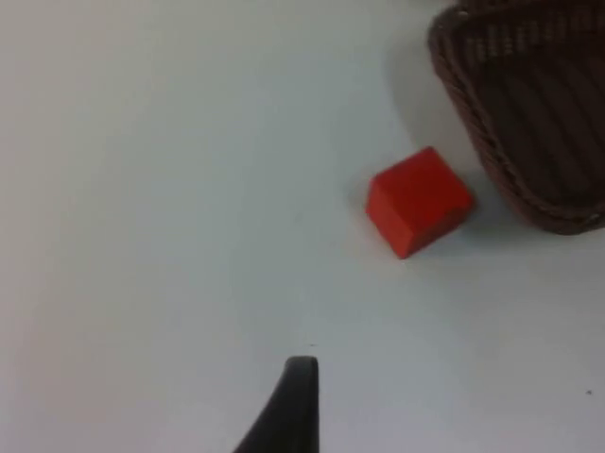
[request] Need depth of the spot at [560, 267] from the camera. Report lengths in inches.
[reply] About 16.0 in from the camera.
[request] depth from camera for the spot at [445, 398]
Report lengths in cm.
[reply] Depth: 37.0 cm.
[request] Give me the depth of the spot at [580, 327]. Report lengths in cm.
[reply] I'd say 38.9 cm.
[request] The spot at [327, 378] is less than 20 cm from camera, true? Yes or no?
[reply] No.
